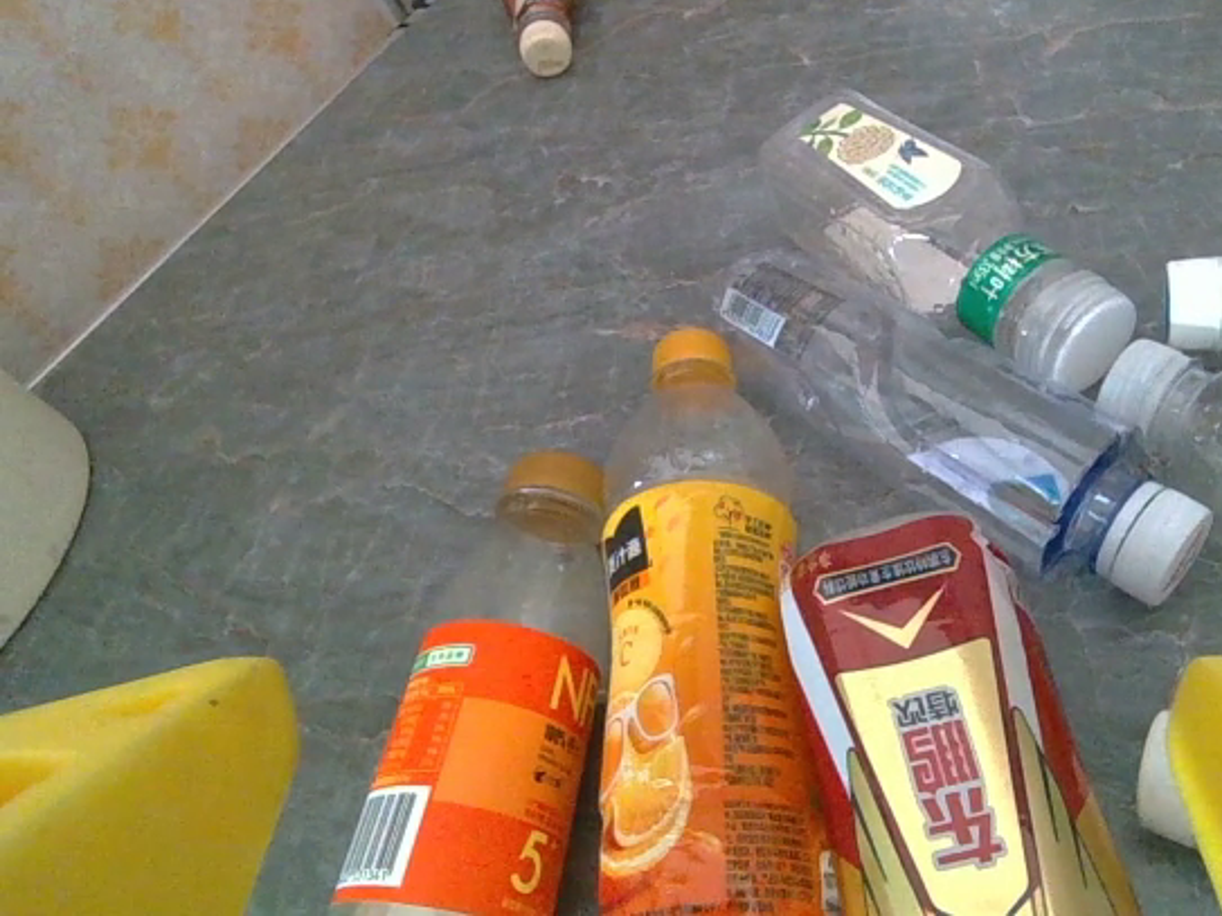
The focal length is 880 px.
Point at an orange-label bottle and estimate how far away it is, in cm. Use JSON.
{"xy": [462, 831], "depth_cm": 22.5}
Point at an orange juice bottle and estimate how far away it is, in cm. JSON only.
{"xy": [712, 827], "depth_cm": 20.5}
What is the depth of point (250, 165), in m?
0.709
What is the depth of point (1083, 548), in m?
0.248
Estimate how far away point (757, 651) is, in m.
0.239
